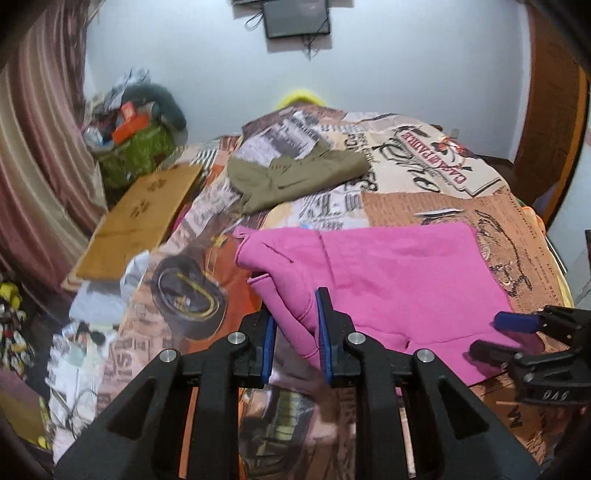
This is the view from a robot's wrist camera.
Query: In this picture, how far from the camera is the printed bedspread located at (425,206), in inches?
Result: 15.2
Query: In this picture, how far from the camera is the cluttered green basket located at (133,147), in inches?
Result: 41.6
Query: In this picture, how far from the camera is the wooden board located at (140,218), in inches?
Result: 21.8
